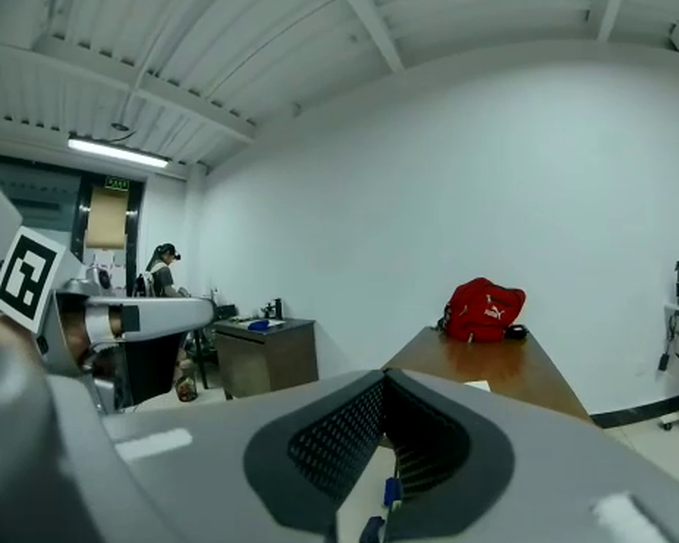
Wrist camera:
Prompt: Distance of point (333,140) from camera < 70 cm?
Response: no

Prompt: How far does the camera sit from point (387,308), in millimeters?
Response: Its depth is about 1400 mm.

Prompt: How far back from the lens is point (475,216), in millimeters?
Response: I'd say 1070 mm.

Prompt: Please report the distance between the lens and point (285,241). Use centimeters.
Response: Close to 198.3 cm.

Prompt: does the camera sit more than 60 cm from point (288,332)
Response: yes

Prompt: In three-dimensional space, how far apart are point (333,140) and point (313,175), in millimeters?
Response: Close to 337 mm.

